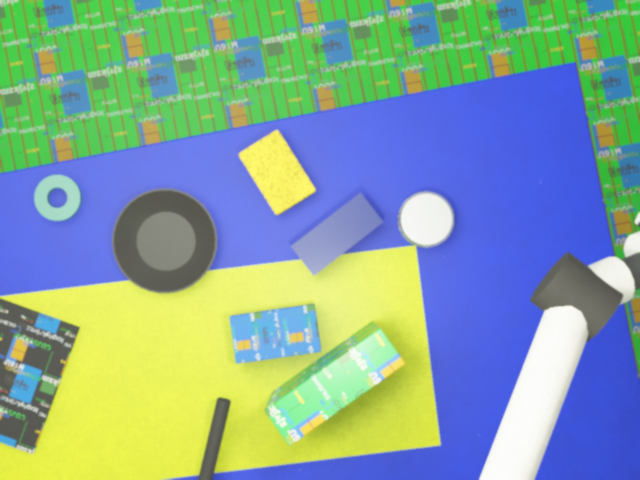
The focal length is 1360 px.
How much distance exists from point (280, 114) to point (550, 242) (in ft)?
3.31

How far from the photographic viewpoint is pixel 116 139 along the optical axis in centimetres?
296.7

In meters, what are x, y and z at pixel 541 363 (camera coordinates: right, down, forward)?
(0.276, 0.154, 1.698)

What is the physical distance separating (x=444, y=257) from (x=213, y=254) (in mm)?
357

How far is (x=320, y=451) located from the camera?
2099 millimetres

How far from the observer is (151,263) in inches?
82.77

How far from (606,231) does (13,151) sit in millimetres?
1417

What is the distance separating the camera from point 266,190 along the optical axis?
2075 millimetres

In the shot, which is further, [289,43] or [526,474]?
[289,43]

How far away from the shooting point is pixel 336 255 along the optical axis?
6.746ft

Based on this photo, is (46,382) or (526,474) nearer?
(526,474)

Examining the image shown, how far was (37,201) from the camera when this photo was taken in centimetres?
209.0

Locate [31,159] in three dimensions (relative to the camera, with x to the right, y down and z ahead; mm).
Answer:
(-629, -176, 2966)

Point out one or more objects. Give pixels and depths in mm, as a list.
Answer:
- block [337,234]: 2057 mm
- box [332,382]: 1805 mm

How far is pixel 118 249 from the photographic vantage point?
2.09 metres

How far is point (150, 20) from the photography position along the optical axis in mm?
2974

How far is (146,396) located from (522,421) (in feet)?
2.20

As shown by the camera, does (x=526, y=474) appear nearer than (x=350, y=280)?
Yes
